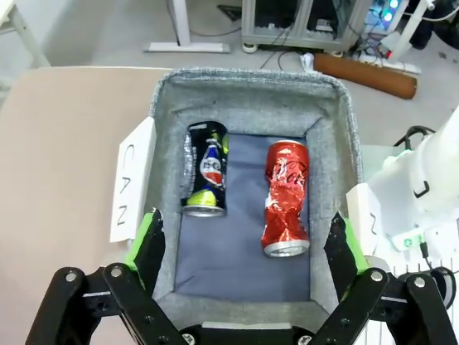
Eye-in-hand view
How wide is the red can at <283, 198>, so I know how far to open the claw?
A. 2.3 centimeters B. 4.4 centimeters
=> B. 4.4 centimeters
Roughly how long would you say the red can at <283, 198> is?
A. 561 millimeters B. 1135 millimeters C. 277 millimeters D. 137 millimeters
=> D. 137 millimeters
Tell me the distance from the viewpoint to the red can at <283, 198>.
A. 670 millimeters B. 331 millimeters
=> B. 331 millimeters
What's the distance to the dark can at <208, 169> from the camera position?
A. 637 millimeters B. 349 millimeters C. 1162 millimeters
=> B. 349 millimeters
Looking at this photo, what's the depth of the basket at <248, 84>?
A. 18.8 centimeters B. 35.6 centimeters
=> B. 35.6 centimeters
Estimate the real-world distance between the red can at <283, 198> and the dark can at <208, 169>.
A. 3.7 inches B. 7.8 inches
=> A. 3.7 inches
